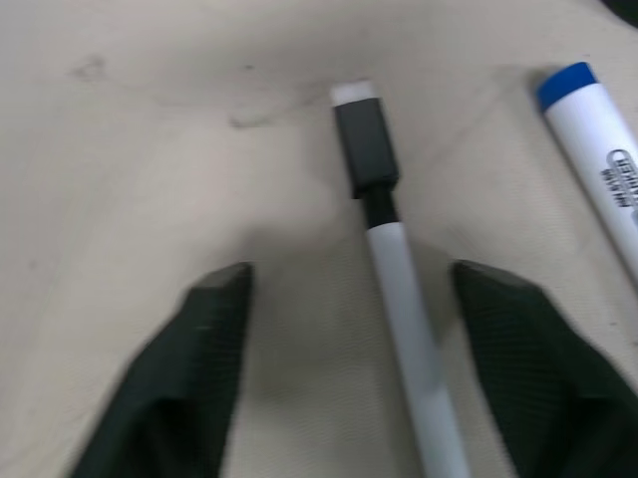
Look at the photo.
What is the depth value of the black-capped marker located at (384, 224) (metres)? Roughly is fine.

0.10m or so.

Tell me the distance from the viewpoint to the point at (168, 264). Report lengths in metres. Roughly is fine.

It's roughly 0.10m from the lens.

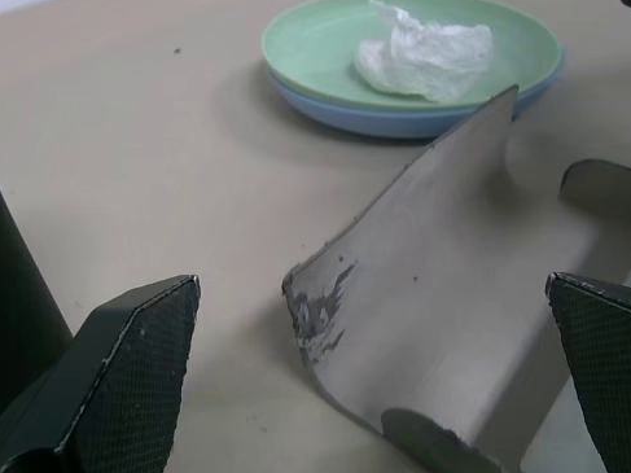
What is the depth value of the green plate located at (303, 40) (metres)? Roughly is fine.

0.37m or so.

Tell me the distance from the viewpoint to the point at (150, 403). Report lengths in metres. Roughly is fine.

It's roughly 0.08m from the lens.

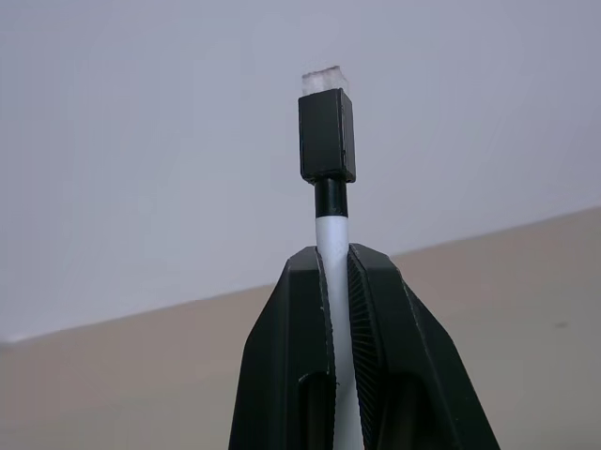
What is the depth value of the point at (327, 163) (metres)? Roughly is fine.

0.10m or so.

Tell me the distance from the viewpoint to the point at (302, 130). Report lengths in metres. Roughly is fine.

It's roughly 0.11m from the lens.

